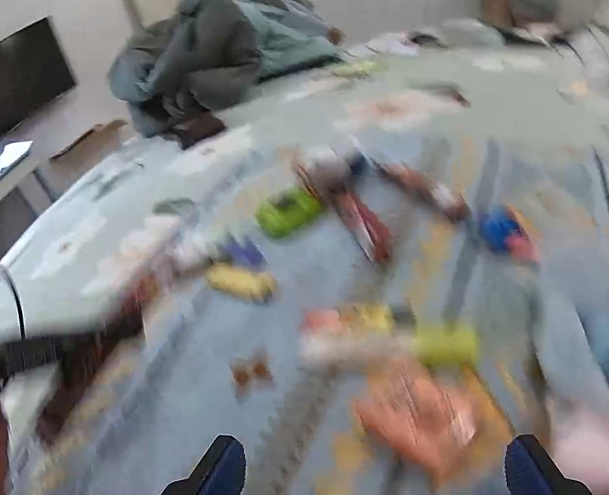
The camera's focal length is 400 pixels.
Tell me the depth offset from pixel 199,210 to pixel 465,9. Reply in plain English. By about 110.2 centimeters.
Which one's further back, pixel 437,69 or pixel 61,122? Reply in plain English. Looks like pixel 61,122.
closer one? pixel 283,118 / pixel 420,407
Reply in plain English. Pixel 420,407 is the nearer one.
In the actual world, pixel 61,122 is how far from pixel 437,69? Reply in plain English. The distance is about 201.7 centimeters.
How far is pixel 326,329 from me, looking through this camera? Reply in plain English. I'd say 26.6 centimeters.
Tell me how far it is between pixel 420,407 and pixel 465,9. Reply in plain English. roughly 208.0 centimeters
